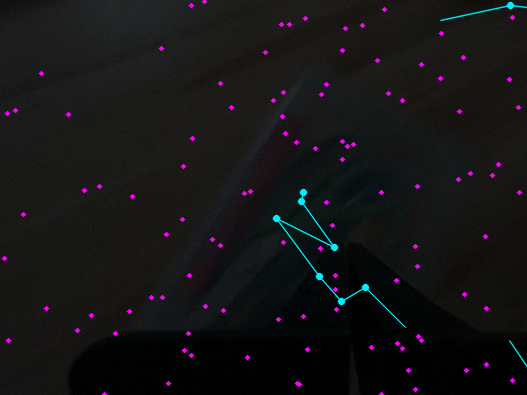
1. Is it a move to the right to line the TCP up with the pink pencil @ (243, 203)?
nope
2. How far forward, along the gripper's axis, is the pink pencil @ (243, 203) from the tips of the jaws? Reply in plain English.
About 12.0 cm.
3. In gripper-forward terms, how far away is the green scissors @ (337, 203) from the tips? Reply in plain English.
13.4 cm along the approach axis.
